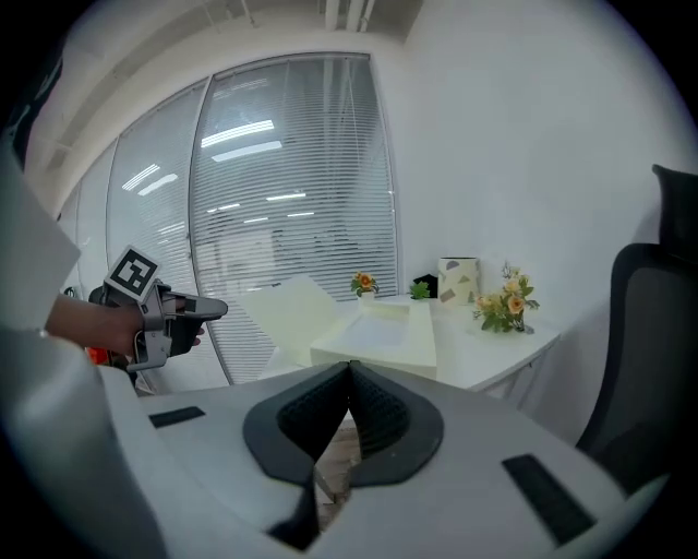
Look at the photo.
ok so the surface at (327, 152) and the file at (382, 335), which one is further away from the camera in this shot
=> surface at (327, 152)
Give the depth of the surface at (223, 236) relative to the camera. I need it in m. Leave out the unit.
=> 0.683
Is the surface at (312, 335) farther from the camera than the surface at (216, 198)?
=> No.
